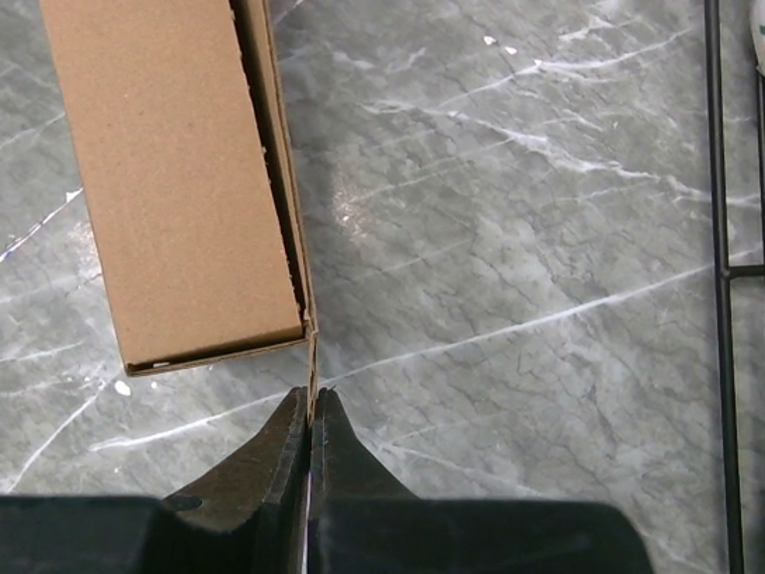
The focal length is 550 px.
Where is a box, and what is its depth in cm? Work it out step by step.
Position in the image: (170, 83)
Edges: (84, 193), (290, 159)
Apparent size = sqrt((290 - 84)^2 + (193 - 159)^2) = 209 px
Actual size ≈ 5.7 cm
Depth = focal length * actual size / apparent size = 550 * 5.7 / 209 = 15.0 cm
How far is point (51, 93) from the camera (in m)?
0.256
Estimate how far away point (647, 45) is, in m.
0.237
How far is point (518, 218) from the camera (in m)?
0.241
